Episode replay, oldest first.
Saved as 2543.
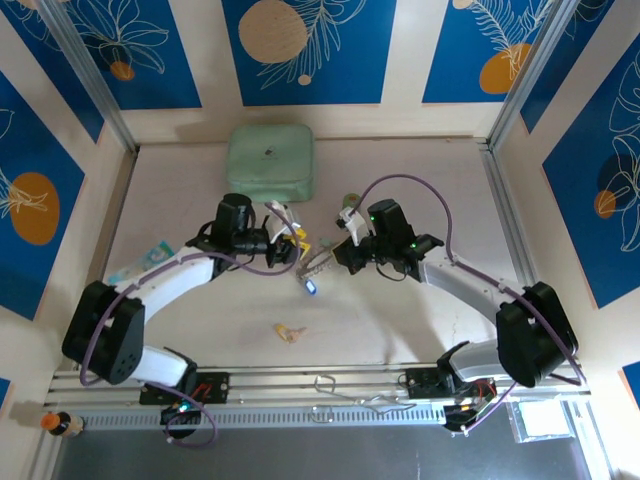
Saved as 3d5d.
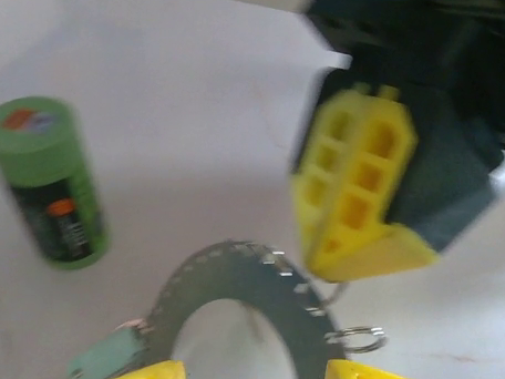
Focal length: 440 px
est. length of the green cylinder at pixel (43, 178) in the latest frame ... 0.113 m
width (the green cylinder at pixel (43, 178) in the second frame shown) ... 0.044 m
